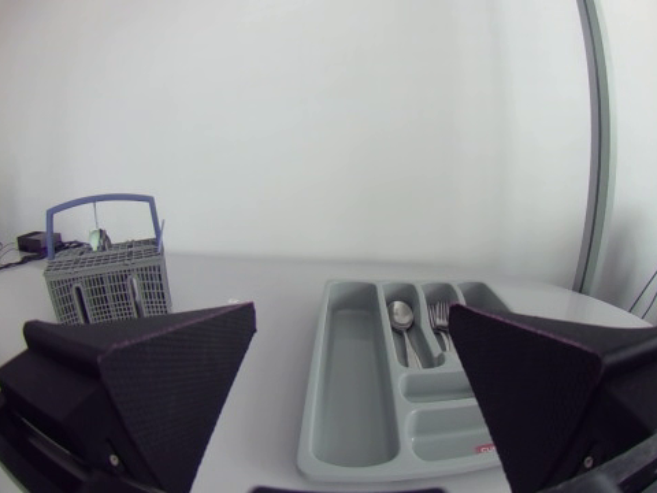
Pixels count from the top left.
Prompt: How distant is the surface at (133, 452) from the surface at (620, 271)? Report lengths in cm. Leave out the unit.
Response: 126.8

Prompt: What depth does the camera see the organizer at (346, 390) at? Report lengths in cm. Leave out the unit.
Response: 33.3

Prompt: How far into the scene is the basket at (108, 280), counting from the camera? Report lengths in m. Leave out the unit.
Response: 0.390

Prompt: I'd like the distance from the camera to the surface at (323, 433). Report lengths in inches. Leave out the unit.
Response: 10.5

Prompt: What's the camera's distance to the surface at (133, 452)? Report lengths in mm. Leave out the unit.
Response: 46

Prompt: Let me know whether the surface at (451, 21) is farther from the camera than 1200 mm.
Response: No.

